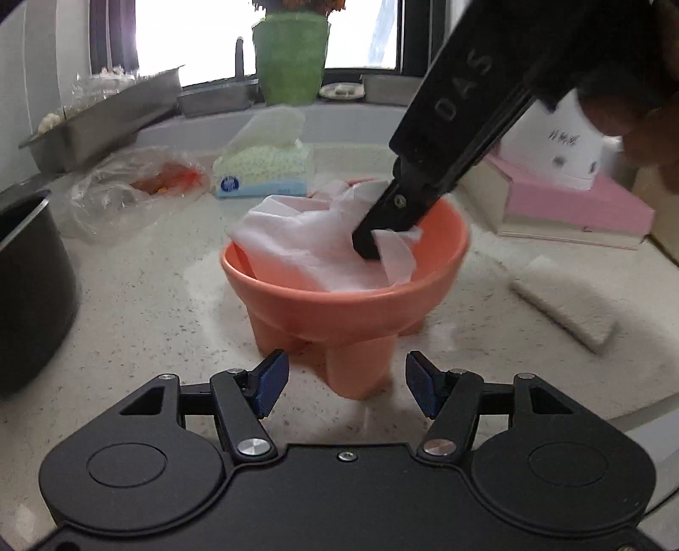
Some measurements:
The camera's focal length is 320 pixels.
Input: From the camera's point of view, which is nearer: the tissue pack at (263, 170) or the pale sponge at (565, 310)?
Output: The pale sponge.
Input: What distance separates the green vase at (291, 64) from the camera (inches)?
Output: It's roughly 16 inches from the lens.
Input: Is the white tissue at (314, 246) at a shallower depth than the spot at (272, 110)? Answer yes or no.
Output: Yes.
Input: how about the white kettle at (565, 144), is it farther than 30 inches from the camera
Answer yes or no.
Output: No.
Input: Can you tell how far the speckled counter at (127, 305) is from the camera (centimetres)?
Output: The speckled counter at (127, 305) sits about 24 centimetres away.
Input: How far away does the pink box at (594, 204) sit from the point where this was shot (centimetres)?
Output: I'd estimate 30 centimetres.
